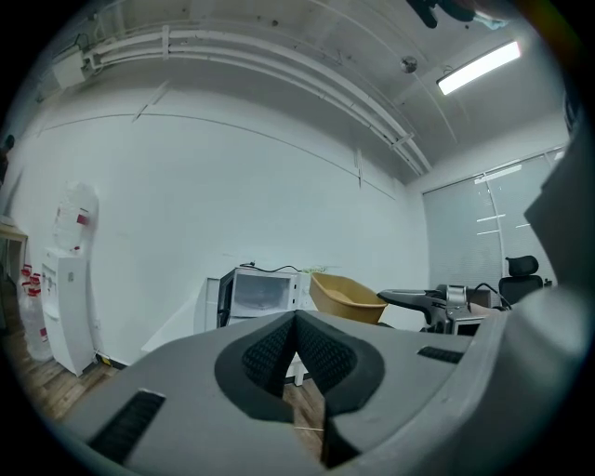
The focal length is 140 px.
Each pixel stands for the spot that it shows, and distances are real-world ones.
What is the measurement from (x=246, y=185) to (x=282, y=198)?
31.7 cm

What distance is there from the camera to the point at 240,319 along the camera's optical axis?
0.631 metres

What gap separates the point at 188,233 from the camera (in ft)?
2.758

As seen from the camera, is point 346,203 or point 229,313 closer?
point 229,313

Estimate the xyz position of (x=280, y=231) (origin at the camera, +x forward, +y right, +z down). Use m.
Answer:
(1.131, -0.147, -0.051)

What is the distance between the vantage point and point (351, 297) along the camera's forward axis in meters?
0.274

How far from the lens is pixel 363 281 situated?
1446 millimetres

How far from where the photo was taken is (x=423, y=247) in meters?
1.977

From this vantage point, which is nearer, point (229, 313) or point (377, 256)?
point (229, 313)

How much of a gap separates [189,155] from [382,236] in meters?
2.310

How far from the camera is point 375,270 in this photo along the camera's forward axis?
1563mm

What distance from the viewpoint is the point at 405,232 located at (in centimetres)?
209.1

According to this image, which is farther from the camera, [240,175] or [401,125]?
[401,125]

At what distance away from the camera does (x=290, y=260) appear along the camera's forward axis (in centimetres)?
112.4

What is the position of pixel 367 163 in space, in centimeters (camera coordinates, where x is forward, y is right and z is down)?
(190.4, 107.8, -117.1)

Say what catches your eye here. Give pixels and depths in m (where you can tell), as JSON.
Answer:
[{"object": "microwave", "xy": [260, 292], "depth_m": 0.736}, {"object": "container", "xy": [344, 298]}]

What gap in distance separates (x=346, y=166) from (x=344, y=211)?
66.0cm

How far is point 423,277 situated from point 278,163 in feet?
9.059
